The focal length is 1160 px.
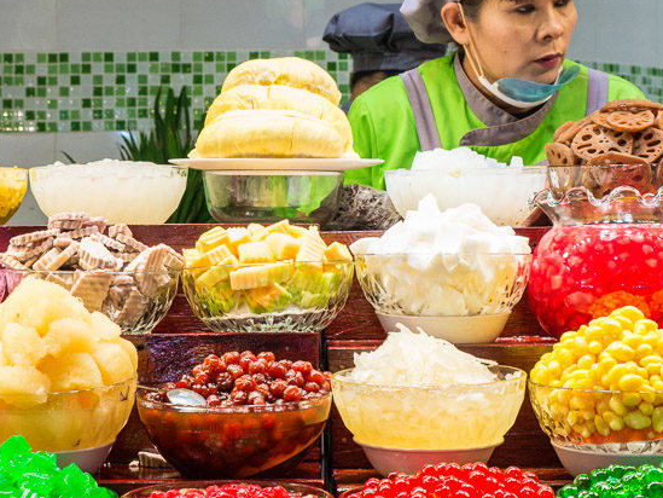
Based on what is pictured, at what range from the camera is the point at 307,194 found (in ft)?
7.67

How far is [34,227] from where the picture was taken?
2.32 metres

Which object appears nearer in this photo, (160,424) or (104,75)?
(160,424)

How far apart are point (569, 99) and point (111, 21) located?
2.53 metres

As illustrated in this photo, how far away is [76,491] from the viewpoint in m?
1.58

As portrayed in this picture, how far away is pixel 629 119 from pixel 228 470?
1.09 meters

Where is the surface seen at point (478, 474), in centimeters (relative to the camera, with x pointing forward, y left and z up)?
(166, -20, -31)

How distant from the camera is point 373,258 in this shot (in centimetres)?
203

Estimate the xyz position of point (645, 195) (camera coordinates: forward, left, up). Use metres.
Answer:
(2.20, -0.58, 0.10)

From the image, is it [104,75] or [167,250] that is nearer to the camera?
[167,250]

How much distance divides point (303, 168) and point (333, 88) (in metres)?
0.39

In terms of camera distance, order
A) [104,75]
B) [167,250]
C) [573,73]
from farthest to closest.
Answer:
[104,75] > [573,73] > [167,250]

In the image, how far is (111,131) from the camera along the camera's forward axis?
5.53 metres

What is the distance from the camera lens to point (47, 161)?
5.53 metres

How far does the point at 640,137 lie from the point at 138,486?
120 centimetres

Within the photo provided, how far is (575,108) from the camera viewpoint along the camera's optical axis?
376 cm

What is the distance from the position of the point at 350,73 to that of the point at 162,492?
3911mm

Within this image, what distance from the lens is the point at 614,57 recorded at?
5917 mm

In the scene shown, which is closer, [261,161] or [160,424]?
[160,424]

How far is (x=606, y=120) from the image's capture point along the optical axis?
7.69 ft

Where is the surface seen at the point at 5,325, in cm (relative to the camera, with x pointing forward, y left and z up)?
(177, 51, -12)

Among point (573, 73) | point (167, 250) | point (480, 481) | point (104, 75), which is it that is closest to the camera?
point (480, 481)

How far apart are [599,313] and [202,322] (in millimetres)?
708
